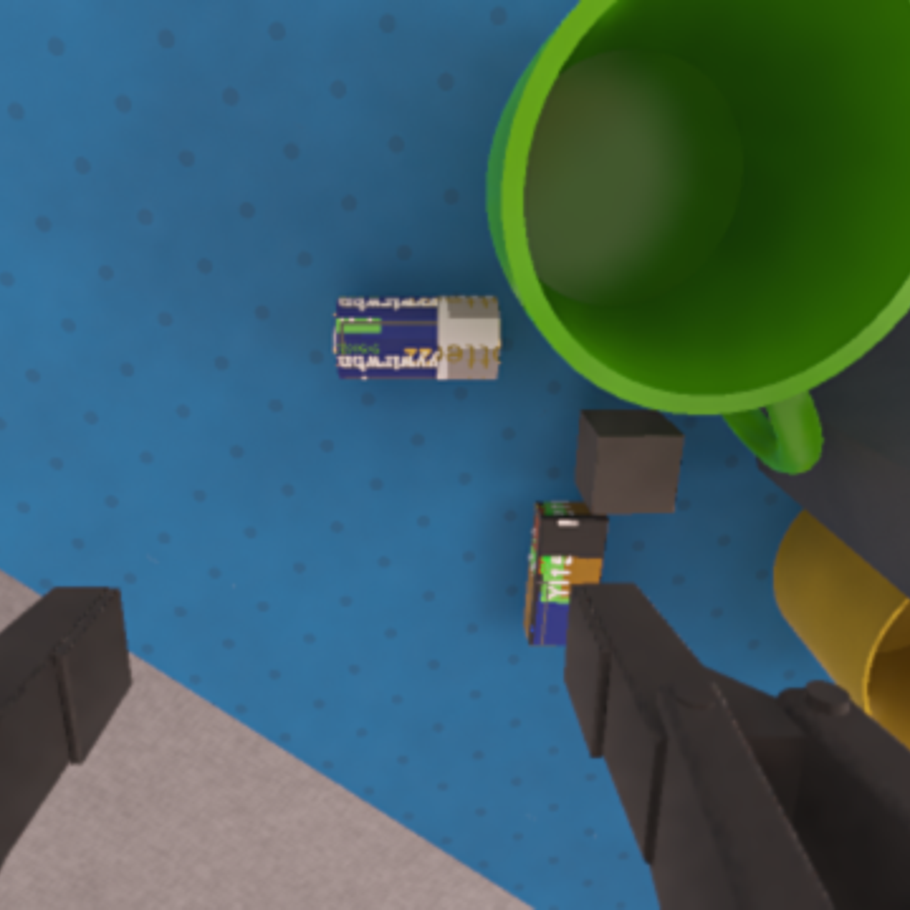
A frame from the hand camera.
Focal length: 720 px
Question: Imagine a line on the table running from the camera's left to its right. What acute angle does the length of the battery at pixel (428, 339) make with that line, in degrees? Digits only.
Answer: 1

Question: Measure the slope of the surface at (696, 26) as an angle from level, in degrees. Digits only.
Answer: 85

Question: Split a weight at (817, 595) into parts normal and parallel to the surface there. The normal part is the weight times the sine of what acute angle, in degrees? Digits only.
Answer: 1

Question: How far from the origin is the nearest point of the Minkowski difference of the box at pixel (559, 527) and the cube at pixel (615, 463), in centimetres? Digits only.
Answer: 0.8

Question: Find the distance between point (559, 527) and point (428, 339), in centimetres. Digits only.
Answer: 8.3

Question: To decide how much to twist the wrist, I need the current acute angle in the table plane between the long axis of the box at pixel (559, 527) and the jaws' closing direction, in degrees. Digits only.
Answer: 88

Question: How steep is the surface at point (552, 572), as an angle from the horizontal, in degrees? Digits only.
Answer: 1

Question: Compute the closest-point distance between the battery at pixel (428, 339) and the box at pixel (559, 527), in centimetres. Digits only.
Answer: 5.3

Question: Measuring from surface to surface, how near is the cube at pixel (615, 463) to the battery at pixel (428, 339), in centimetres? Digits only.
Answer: 3.6

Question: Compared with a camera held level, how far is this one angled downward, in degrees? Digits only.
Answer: 69

